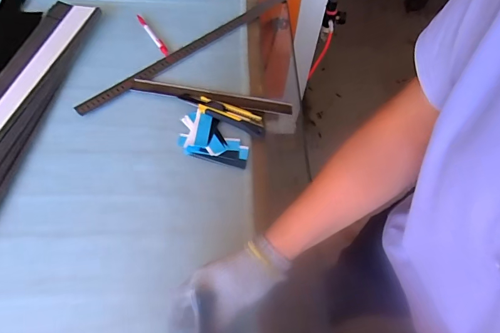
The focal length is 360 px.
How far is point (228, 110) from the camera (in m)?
0.61
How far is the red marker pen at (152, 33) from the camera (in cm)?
71.3
